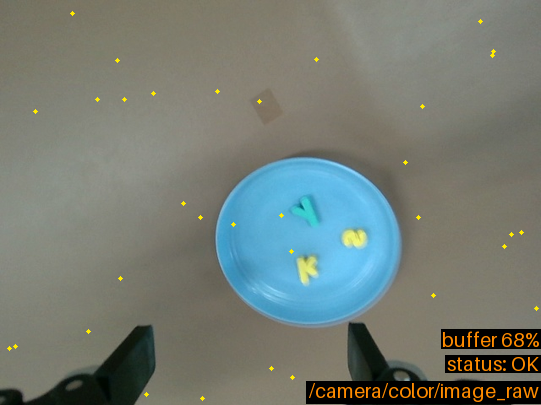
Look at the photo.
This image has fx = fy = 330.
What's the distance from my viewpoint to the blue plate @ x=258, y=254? about 0.384 m
